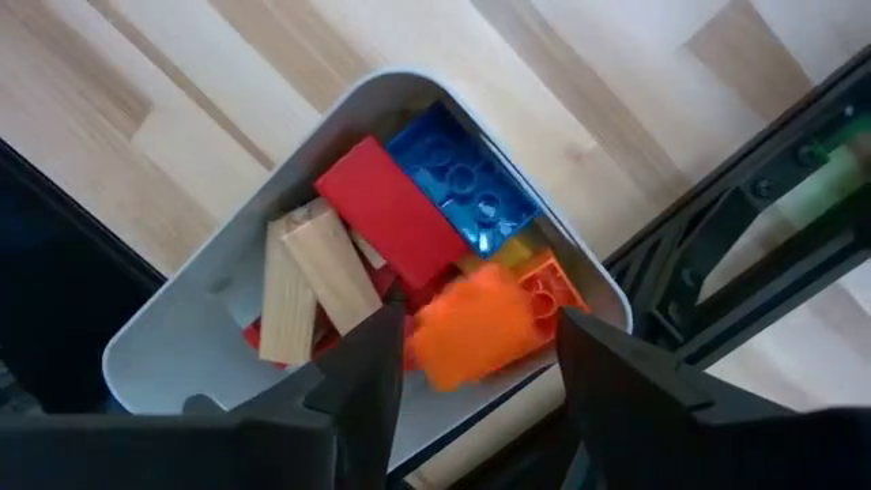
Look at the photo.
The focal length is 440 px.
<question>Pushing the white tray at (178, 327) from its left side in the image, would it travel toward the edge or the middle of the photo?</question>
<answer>The middle</answer>
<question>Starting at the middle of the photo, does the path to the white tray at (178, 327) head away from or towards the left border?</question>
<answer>Towards</answer>
